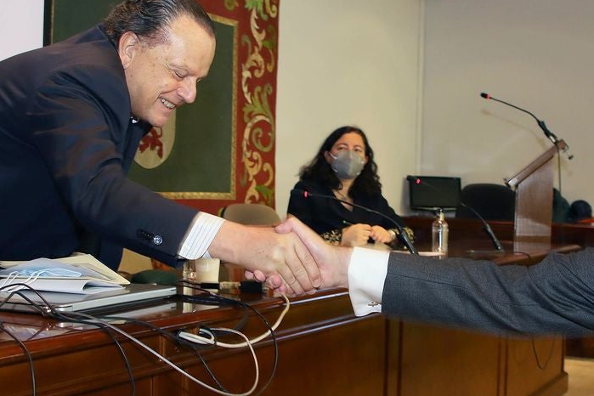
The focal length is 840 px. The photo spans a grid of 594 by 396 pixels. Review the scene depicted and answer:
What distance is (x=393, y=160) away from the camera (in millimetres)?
7537

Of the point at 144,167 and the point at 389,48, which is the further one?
the point at 389,48

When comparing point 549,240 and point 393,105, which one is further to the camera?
point 393,105

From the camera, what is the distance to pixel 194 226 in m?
1.72

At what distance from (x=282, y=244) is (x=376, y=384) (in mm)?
864

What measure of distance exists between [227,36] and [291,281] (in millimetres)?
3573

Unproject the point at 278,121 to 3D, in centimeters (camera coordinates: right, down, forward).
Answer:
(-12, -53, 581)

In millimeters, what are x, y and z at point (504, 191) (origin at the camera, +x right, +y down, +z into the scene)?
(1692, -53, 6714)

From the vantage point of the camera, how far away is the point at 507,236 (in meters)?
5.25

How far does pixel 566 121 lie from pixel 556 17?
36.9 inches

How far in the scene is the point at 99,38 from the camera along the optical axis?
212 cm

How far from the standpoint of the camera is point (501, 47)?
25.0 ft

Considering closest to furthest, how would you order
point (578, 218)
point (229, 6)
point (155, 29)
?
point (155, 29), point (229, 6), point (578, 218)

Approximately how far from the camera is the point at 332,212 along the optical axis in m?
4.35

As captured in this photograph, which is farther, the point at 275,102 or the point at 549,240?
the point at 275,102

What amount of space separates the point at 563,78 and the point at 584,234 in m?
2.11

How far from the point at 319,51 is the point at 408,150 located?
6.29 ft

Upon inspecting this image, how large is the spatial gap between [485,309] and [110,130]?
0.95 metres

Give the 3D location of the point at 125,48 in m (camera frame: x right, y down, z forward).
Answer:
(-0.42, -0.37, 2.11)

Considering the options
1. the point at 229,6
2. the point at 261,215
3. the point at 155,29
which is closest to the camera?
the point at 155,29

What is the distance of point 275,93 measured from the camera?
5.69 m

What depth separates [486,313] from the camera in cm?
155

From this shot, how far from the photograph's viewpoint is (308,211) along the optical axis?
14.3 ft
